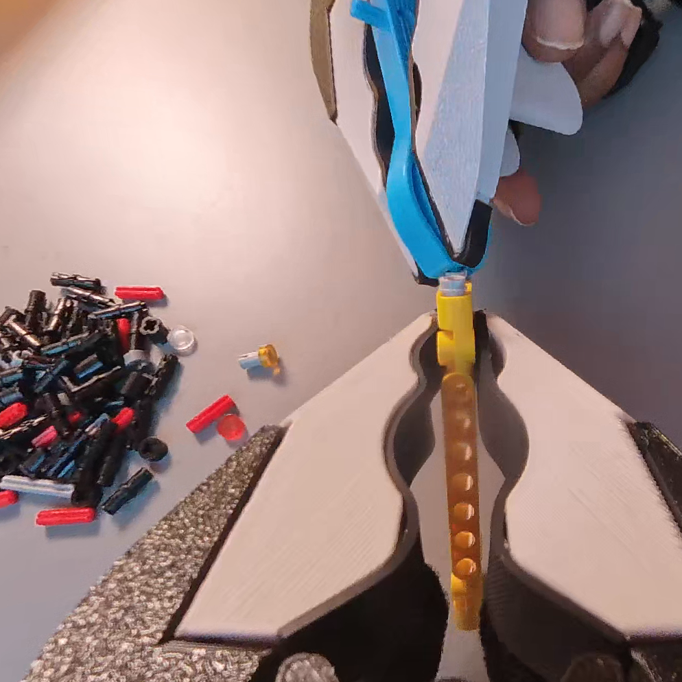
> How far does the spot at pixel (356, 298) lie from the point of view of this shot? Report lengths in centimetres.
It's 20.8 cm away.
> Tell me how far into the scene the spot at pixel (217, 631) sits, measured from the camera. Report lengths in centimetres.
The spot at pixel (217, 631) sits about 6.7 cm away.
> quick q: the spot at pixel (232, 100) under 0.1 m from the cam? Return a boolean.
False
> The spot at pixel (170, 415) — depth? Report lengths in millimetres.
203 mm or so.
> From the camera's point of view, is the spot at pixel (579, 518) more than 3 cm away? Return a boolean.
True
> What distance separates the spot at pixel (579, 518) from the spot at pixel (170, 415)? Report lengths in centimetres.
Best guess: 15.8 cm.
